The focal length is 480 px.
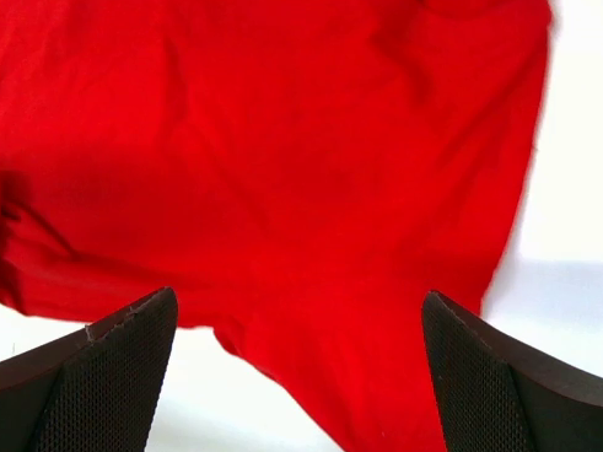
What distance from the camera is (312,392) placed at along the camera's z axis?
0.322 metres

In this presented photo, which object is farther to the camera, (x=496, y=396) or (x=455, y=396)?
(x=455, y=396)

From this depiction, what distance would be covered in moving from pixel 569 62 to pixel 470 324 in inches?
8.25

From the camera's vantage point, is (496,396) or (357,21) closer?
(496,396)

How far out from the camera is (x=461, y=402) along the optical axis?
107 millimetres

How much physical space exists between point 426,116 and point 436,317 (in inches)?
7.20

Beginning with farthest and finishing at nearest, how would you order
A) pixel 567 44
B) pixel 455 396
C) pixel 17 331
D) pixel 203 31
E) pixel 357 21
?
1. pixel 17 331
2. pixel 203 31
3. pixel 357 21
4. pixel 567 44
5. pixel 455 396

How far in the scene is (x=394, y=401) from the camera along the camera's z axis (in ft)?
0.997

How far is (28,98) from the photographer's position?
426mm

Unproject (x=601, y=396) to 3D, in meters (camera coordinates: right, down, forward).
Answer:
(0.044, 0.025, 0.068)

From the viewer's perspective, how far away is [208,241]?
360mm

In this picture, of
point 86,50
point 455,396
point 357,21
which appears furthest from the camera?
point 86,50

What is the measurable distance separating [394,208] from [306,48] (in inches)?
4.58

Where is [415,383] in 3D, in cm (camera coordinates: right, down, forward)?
(7.2, 9.9, 29.8)

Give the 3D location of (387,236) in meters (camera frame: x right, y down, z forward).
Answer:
(0.054, 0.007, 0.300)

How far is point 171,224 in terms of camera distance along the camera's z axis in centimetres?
37.4

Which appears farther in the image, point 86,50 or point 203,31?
point 86,50

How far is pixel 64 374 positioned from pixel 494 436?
79 millimetres

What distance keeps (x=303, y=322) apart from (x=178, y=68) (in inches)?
7.99

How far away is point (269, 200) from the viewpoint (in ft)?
1.101

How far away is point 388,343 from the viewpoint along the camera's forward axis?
304 mm

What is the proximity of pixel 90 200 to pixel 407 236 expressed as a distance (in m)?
0.268

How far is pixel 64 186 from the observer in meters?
0.418
